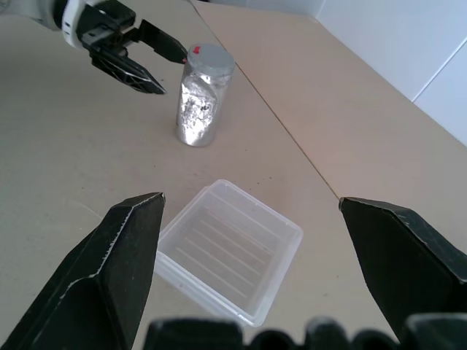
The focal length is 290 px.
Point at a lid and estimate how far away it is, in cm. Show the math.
Position in the image: (226, 251)
Endpoints: (175, 218), (279, 284)
Size in the image = √((279 − 175)² + (284 − 218)²) = 123 px
True size ≈ 11.3 cm
Depth = focal length × true size / size in the image = 290 × 11.3 / 123 = 26.6 cm
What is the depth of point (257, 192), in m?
0.337
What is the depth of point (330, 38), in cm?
81.3
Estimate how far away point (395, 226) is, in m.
0.073
